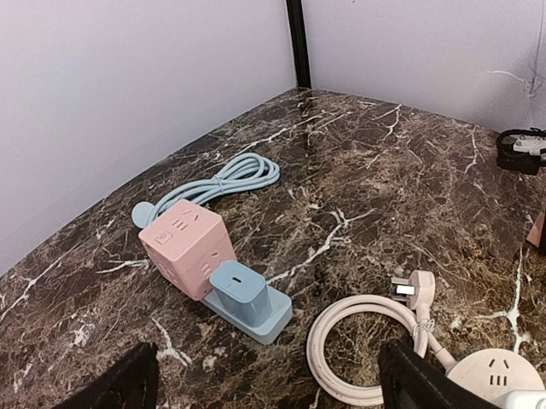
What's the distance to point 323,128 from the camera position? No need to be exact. The range from the camera to point 323,128 is 53 centimeters.
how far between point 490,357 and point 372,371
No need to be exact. Going straight from point 490,357 to point 372,371 covers 10 centimeters.
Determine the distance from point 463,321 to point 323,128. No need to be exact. The vector from point 463,321 to point 323,128 has a length of 41 centimeters.
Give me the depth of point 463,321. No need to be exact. Point 463,321 lies at roughly 21 centimeters from the camera.
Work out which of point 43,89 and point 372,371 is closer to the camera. The nearer to the camera, of point 43,89 and point 372,371, is point 372,371.
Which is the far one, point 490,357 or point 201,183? Depth comparison of point 490,357 and point 201,183: the farther is point 201,183.
